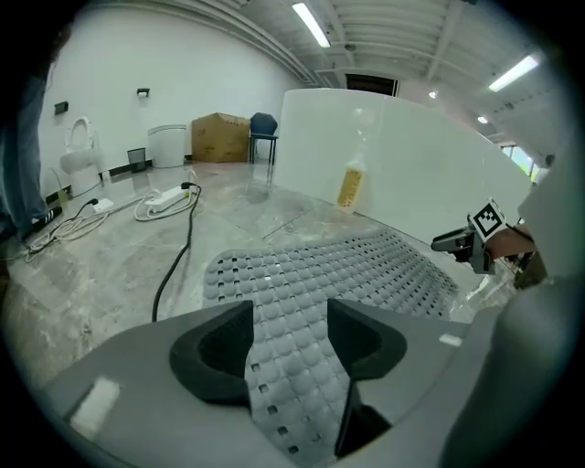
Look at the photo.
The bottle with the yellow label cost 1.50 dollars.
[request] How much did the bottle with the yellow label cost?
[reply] 1.50 dollars
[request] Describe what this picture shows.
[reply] A wide-angle view past dark gripper jaws shows a grey textured mat on a shiny floor, with a bottle by a curved white panel, cables, a brown box and a blue chair further back.
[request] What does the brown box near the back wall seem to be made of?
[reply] Cardboard
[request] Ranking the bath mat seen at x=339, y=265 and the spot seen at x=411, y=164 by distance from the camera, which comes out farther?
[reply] spot seen at x=411, y=164
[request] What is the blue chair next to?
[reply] The blue chair is next to a large brown box.
